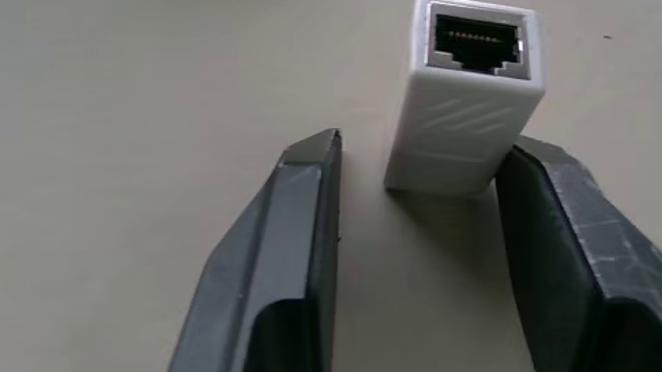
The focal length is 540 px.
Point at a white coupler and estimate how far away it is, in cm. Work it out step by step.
Location: (467, 94)
Edges: (408, 90), (531, 112)
Apparent size = sqrt((531 - 408)^2 + (112 - 90)^2) = 125 px
Real size: about 1.8 cm
Depth = focal length * real size / apparent size = 540 * 1.8 / 125 = 7.8 cm
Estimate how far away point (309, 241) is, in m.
0.07
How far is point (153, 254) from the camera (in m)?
0.10
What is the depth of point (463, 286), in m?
0.10
